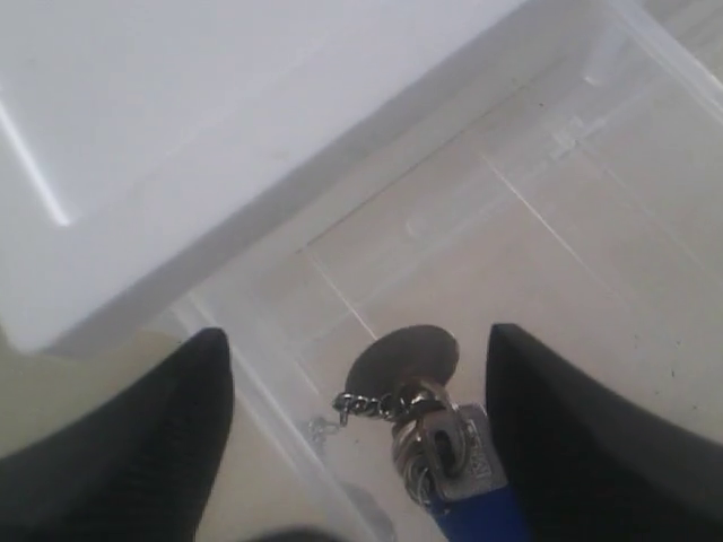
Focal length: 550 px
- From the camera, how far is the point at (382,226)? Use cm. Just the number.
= 28.2
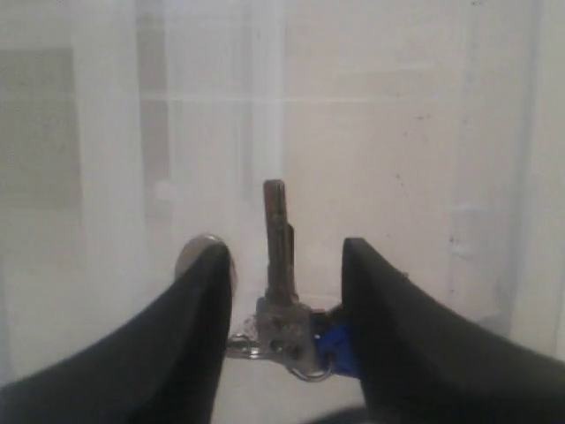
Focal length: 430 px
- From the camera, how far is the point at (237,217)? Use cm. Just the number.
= 29.3
